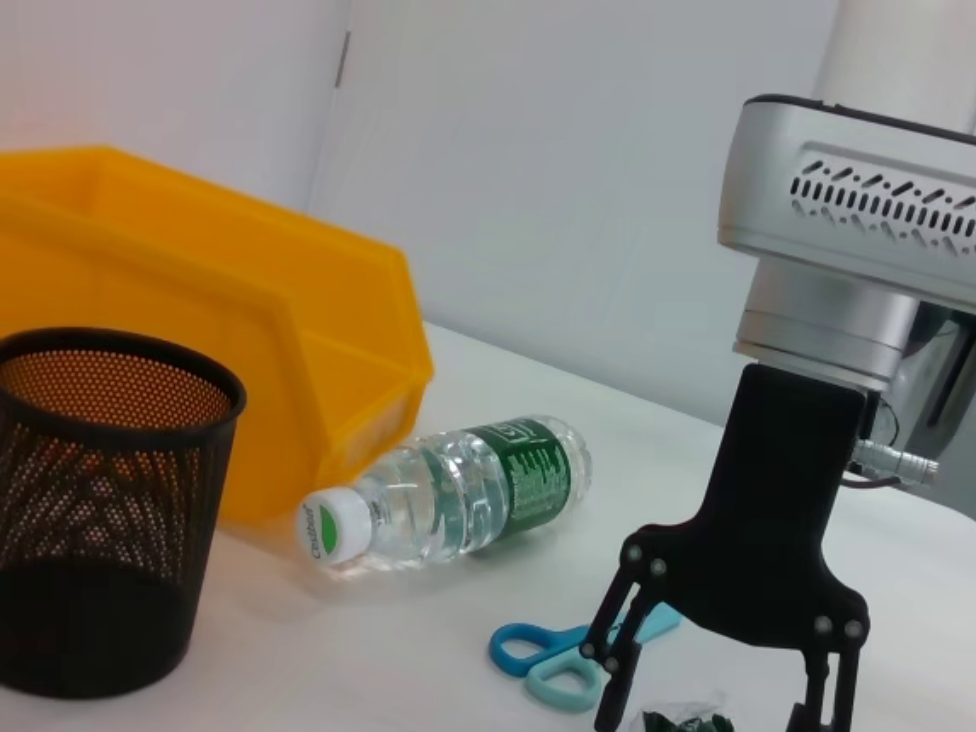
Width-wise, the bottle located at <447, 494> comes in at 59 mm.
The estimated depth of the scissors located at <561, 657> from the camera is 447 mm.
